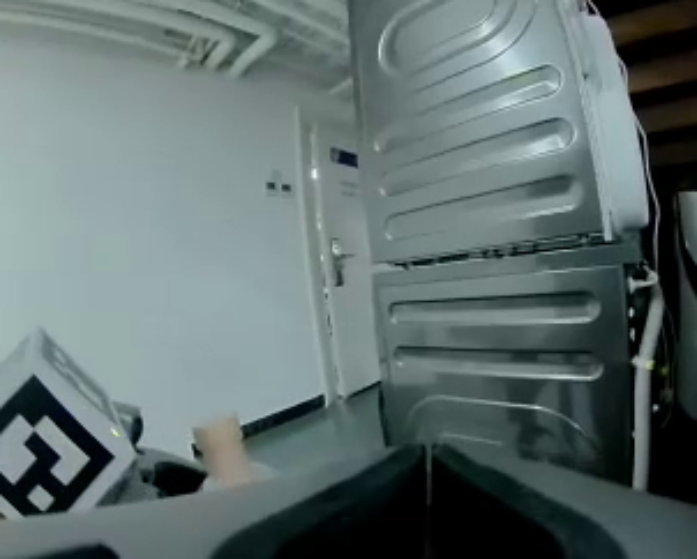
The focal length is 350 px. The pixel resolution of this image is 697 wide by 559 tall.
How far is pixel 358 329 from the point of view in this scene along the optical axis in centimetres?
257.0

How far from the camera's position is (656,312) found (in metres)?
0.41

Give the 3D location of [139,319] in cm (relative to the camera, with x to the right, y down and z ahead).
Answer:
(-107.1, 20.4, 172.7)

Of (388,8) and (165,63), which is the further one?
(165,63)

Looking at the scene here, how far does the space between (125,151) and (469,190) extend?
1871 mm

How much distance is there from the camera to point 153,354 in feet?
5.76

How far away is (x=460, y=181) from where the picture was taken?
0.57 metres

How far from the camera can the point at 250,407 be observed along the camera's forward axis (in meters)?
2.06

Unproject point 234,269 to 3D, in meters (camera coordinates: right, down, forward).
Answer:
(-0.673, -0.059, 2.073)

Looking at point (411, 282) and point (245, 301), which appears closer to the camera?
point (411, 282)

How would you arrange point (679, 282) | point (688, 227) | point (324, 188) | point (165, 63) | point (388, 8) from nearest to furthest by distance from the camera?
point (388, 8) → point (688, 227) → point (679, 282) → point (165, 63) → point (324, 188)

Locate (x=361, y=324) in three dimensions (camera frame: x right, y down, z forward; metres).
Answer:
(0.090, 0.334, 2.589)

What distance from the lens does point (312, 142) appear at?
243.3 centimetres

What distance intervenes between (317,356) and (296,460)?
0.76 m

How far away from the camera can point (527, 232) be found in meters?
0.49

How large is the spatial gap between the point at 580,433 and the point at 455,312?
0.30m

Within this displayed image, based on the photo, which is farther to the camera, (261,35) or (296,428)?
(296,428)

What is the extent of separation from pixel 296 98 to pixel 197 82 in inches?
27.99

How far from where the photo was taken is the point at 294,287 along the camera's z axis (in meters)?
2.31

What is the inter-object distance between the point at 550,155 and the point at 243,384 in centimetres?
201.9

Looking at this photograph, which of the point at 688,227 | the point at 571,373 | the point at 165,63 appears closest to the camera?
the point at 571,373

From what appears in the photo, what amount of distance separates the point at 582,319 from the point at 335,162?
2.35 m

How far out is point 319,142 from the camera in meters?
2.47
